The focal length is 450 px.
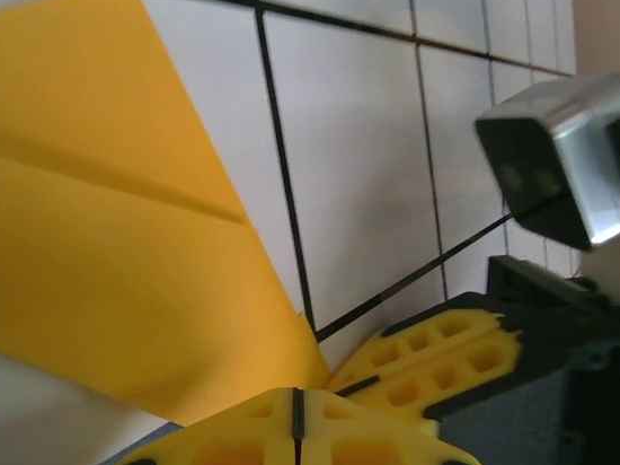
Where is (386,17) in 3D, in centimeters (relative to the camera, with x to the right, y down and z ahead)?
(3.0, -8.6, 18.2)

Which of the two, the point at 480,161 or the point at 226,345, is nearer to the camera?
the point at 226,345

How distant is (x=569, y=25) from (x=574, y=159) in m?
0.462

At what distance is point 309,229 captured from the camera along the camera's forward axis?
141 mm

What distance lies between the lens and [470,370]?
123mm

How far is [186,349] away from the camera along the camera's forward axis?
0.333ft

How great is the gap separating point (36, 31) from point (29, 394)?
0.067m

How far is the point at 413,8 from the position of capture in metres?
0.201

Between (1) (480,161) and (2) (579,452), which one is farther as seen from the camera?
(1) (480,161)

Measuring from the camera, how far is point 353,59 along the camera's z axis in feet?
0.535

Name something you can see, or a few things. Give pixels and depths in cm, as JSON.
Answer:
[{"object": "paper", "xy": [81, 201], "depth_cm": 8.5}]

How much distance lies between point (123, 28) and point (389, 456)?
9.8cm

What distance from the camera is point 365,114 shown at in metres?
0.168

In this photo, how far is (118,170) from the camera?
9.2 centimetres

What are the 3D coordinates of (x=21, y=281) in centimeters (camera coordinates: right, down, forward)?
(-5.1, 0.9, 7.6)

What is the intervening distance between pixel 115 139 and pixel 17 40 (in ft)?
0.077

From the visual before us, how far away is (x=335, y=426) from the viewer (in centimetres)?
7.4

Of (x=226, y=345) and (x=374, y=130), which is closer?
(x=226, y=345)
